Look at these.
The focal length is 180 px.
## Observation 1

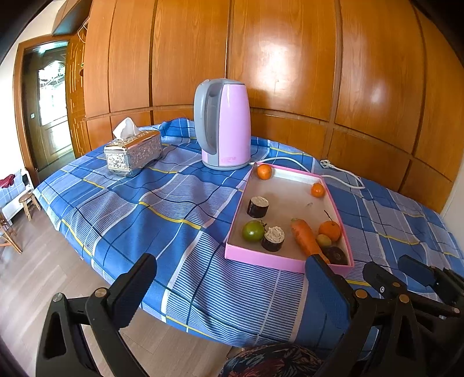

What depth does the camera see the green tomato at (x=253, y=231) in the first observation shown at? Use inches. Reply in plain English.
Roughly 9.9 inches.
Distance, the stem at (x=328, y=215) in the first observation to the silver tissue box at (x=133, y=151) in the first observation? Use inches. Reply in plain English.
About 20.3 inches, straight-line.
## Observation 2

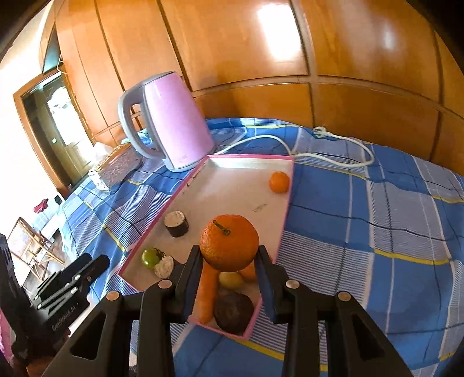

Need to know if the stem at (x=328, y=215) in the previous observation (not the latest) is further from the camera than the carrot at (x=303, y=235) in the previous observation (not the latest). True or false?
true
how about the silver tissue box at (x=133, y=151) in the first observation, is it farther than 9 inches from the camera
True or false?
true
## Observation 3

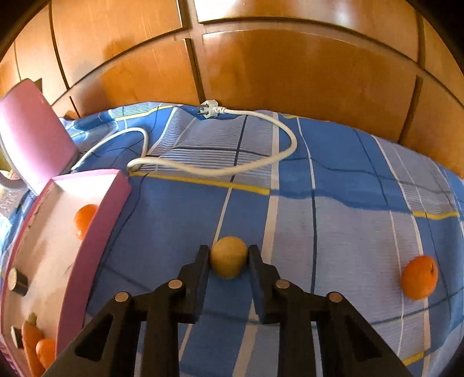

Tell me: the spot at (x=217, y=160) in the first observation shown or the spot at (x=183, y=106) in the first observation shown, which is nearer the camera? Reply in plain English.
The nearer one is the spot at (x=217, y=160) in the first observation shown.
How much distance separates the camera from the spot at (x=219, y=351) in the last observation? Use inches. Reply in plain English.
It's roughly 3.3 inches from the lens.
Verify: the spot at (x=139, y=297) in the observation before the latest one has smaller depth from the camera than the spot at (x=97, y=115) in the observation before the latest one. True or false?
true
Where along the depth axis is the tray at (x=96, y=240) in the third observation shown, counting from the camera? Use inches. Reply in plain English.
Maybe 4.8 inches.
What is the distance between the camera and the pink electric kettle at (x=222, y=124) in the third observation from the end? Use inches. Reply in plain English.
I'd estimate 16.1 inches.
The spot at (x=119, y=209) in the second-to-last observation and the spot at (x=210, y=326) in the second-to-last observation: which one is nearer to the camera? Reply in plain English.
The spot at (x=210, y=326) in the second-to-last observation is closer.
